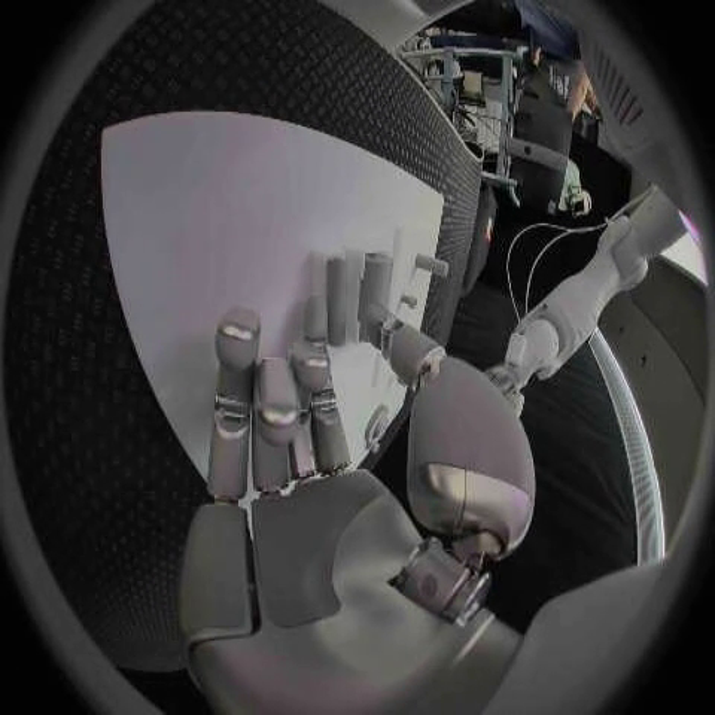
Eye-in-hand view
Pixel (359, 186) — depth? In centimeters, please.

Depth: 13.5 centimeters.

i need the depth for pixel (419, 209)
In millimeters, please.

It's about 217 millimeters away.

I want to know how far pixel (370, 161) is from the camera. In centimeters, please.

That's 13.2 centimeters.

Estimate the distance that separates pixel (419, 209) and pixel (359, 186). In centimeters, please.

Close to 12.1 centimeters.

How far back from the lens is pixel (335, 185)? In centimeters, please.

Close to 11.9 centimeters.

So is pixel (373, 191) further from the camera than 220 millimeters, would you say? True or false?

False.

